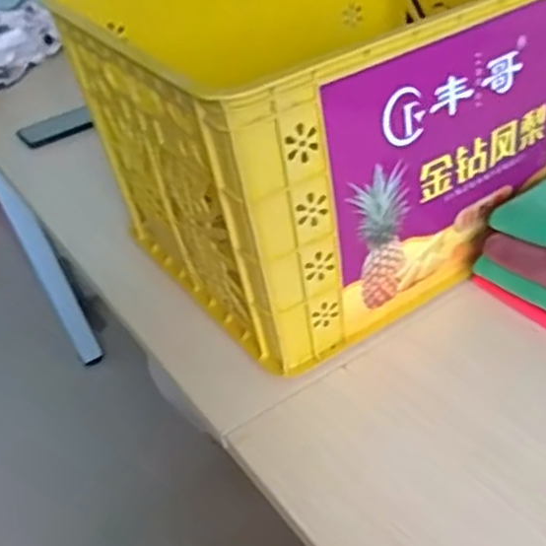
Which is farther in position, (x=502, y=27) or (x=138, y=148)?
(x=138, y=148)

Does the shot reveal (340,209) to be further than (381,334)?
No

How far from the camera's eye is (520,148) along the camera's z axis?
68.0 cm

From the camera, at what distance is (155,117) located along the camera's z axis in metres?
0.631

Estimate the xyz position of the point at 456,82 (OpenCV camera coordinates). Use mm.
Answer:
(162, -166, 590)

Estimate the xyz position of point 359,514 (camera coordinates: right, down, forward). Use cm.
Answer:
(7.1, 20.1, 53.0)

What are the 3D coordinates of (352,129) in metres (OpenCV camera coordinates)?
(0.066, -0.115, 0.551)

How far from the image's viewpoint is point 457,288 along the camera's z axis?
0.716 metres

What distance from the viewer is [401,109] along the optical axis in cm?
56.8

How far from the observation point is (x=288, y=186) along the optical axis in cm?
54.3

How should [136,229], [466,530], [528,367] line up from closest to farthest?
[466,530], [528,367], [136,229]

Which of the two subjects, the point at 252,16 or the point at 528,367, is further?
the point at 252,16

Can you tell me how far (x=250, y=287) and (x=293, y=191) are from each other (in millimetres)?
103

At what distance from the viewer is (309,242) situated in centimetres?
58.3

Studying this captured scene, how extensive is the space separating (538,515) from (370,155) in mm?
329

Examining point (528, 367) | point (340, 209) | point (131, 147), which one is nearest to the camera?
point (340, 209)

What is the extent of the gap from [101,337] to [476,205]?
1594 mm

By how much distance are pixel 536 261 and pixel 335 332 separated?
207 millimetres

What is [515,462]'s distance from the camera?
540 millimetres

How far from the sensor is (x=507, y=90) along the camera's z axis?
0.629 meters

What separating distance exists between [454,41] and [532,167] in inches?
8.02

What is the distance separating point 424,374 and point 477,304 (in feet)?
0.394

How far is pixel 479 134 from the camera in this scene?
2.079ft
